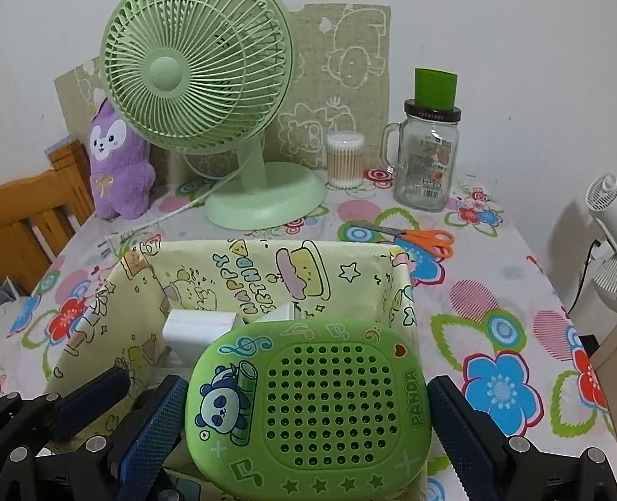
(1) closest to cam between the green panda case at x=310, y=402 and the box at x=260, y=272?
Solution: The green panda case
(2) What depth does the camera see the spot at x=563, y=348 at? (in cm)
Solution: 21.6 centimeters
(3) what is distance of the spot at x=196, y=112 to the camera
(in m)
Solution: 0.261 meters
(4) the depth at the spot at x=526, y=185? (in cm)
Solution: 51.6 centimeters
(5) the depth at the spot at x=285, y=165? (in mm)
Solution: 479 millimeters
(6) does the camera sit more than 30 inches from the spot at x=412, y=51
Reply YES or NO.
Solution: NO
